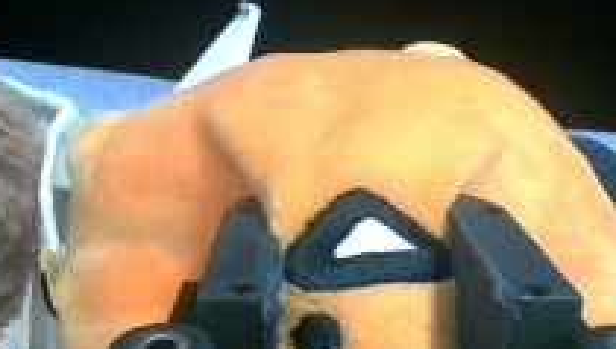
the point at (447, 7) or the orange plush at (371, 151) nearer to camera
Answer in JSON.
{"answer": "orange plush at (371, 151)"}
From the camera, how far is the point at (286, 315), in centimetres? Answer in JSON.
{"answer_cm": 9.3}
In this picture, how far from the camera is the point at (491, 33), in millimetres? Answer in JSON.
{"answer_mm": 1263}
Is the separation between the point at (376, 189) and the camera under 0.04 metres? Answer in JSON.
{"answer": false}
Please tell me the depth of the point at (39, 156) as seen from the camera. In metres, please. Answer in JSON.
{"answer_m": 0.178}
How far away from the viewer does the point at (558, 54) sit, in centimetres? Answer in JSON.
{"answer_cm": 127.4}
